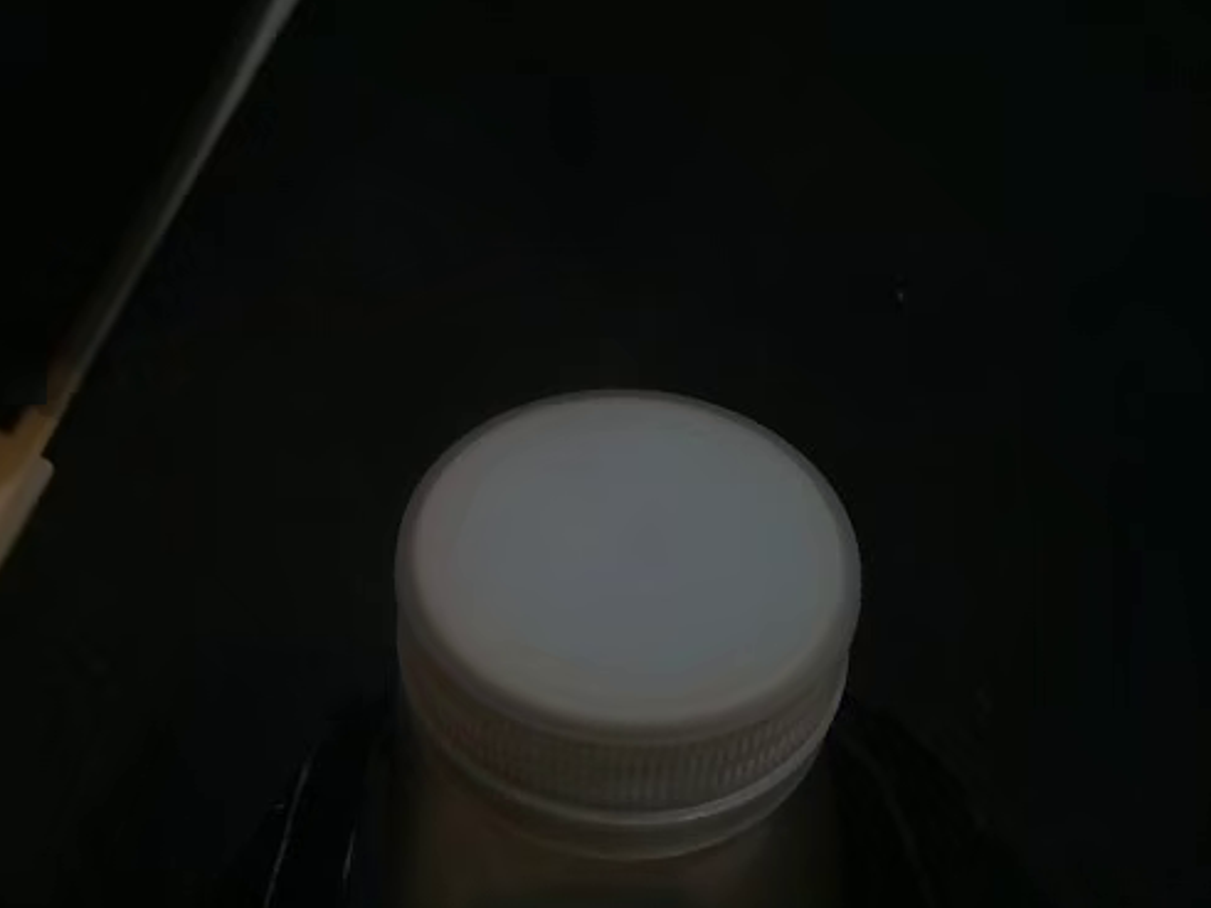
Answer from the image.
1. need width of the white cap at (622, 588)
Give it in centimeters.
3.3 cm.
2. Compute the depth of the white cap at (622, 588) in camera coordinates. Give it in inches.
2.8 in.
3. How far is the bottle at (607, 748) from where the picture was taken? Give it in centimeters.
6.3 cm.
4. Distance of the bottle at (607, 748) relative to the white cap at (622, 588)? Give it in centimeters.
1.2 cm.
